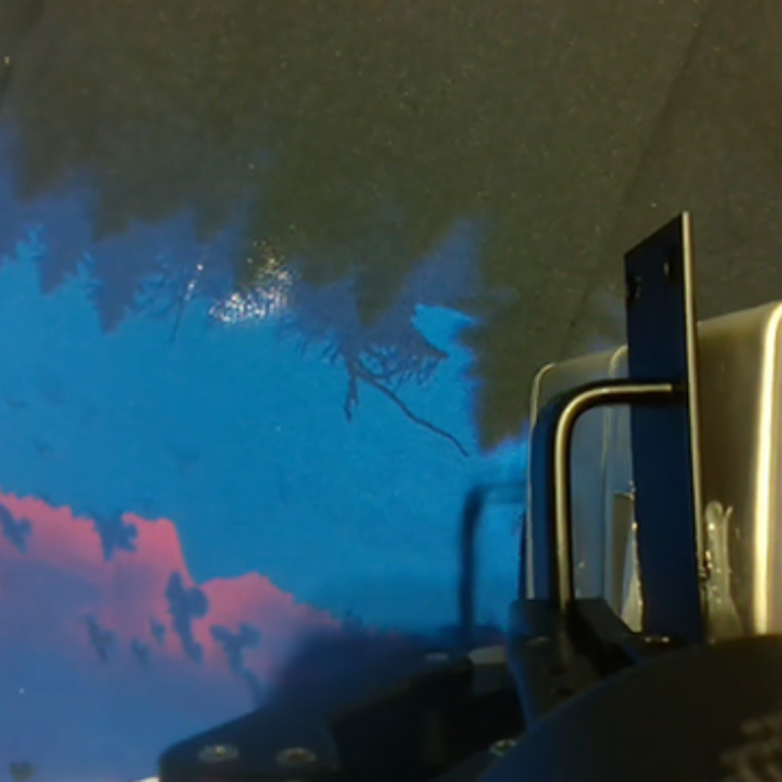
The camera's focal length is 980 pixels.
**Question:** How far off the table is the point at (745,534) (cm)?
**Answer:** 18.9

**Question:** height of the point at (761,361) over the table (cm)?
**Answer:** 19.1

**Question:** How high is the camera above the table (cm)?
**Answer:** 36.6

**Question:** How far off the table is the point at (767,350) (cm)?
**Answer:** 19.2

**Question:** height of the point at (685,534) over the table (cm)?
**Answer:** 17.3

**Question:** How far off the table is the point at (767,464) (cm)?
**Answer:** 19.3

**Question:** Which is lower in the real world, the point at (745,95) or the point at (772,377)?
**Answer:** point at (745,95)

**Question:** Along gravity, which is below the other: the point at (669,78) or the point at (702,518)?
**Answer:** point at (669,78)

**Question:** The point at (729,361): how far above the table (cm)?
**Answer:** 17.8

